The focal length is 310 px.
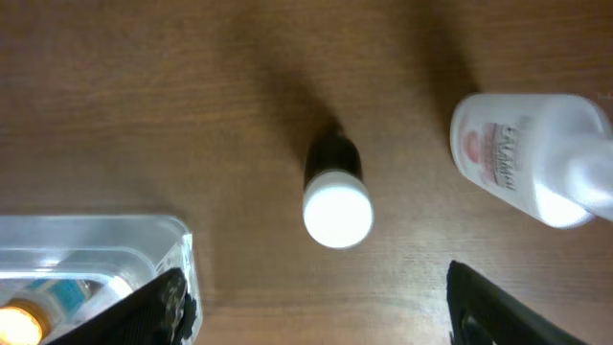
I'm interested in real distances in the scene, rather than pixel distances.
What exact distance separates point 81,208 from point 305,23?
0.770 feet

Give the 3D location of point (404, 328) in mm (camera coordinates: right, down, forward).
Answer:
(90, 139, 274)

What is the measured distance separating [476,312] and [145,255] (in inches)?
6.97

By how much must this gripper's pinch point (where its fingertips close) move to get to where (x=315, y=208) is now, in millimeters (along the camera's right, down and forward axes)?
(5, -20, 33)

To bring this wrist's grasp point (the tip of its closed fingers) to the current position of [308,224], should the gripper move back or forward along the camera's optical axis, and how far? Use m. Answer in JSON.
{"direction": "forward", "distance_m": 0.035}

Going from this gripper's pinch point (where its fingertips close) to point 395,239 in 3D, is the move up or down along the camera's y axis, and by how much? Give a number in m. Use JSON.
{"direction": "down", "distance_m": 0.020}

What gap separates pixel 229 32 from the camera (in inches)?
8.64

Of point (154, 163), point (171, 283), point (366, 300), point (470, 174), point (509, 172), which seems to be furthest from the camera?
point (366, 300)

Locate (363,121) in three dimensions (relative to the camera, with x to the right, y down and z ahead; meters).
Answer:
(0.044, -0.037, 0.231)

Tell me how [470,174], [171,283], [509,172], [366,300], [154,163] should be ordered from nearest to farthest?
[171,283], [509,172], [470,174], [154,163], [366,300]

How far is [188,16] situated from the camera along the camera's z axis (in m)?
0.218

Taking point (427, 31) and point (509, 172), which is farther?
point (427, 31)

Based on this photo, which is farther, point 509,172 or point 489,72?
point 489,72

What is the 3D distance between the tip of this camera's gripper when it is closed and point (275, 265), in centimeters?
17.7

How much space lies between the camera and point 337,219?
0.420 feet

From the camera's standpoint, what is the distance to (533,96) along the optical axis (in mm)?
160

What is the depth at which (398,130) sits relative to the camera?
0.760 ft

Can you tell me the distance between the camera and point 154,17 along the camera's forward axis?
8.64 inches

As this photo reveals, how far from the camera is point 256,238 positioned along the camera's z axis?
25.9 cm

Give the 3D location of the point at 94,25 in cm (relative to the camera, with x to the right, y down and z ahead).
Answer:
(-15.1, -10.5, 22.2)

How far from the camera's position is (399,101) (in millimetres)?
226

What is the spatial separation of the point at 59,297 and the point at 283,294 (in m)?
0.179

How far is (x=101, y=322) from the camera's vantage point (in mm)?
61

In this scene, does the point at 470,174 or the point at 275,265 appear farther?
the point at 275,265

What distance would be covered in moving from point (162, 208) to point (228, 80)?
0.387ft

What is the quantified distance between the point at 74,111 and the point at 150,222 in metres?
0.104

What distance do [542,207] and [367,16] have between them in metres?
0.157
